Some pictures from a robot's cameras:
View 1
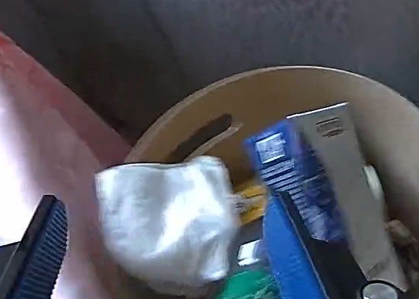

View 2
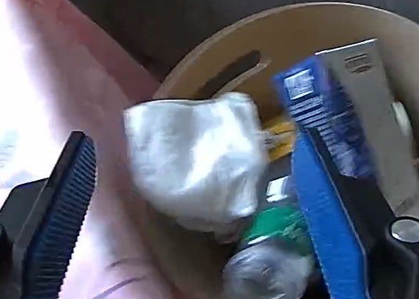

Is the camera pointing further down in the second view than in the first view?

yes

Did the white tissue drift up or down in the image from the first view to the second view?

up

